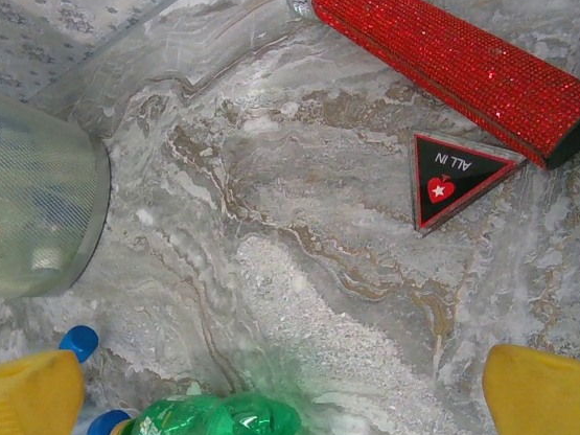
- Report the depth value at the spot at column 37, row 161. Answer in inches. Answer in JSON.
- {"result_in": 15.5}
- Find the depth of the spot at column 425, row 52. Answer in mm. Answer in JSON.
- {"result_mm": 218}
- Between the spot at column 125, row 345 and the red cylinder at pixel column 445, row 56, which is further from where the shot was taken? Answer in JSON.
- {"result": "spot at column 125, row 345"}
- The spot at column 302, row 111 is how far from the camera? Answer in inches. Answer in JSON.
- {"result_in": 12.2}
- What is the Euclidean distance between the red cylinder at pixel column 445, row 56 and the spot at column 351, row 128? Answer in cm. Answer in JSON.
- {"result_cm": 8.3}
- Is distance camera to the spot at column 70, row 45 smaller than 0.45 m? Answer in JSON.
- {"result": false}
